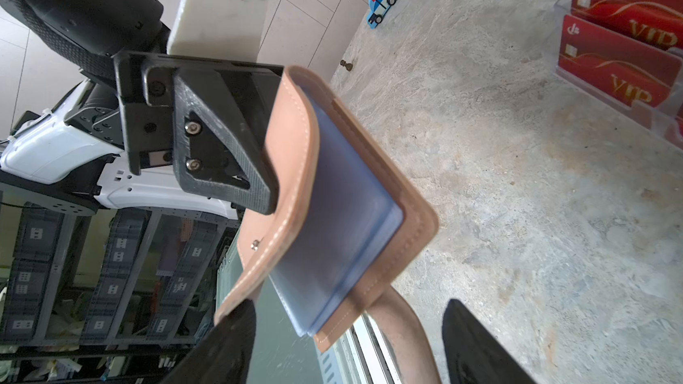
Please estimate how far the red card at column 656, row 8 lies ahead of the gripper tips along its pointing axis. approximately 0.126 m
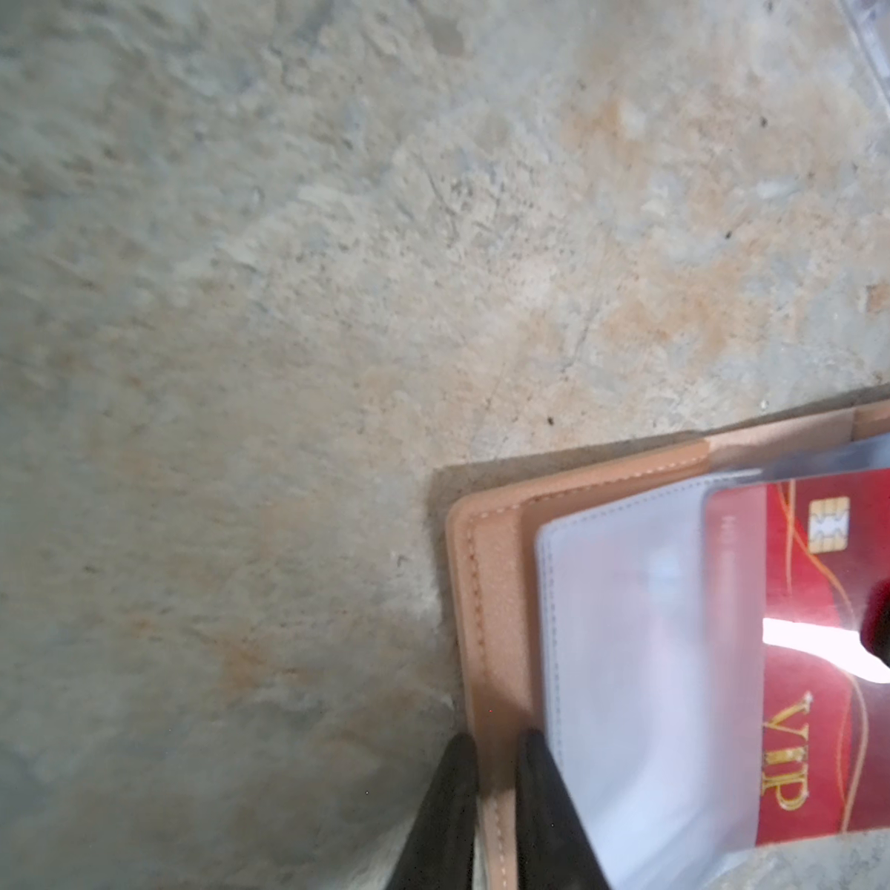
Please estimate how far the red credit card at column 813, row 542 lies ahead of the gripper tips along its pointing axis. approximately 0.034 m
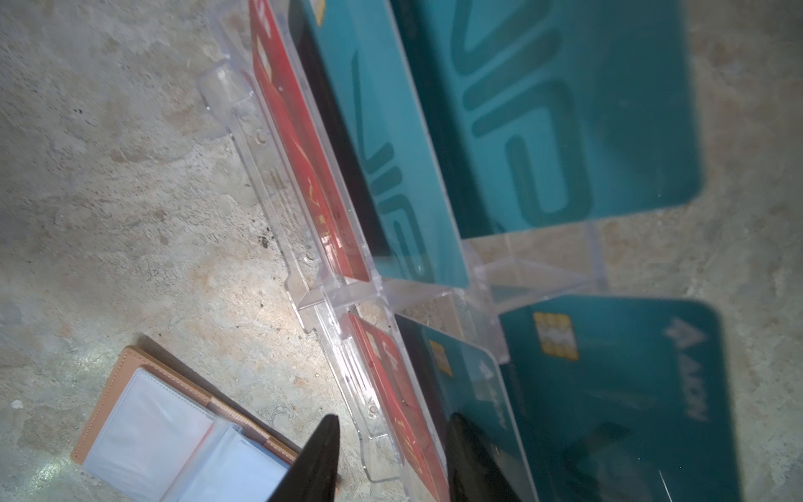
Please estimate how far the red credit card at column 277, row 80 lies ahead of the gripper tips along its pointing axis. approximately 0.046 m
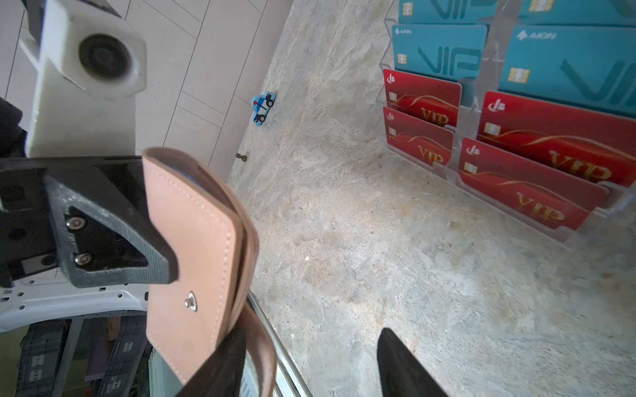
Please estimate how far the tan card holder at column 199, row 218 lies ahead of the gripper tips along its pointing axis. approximately 0.014 m
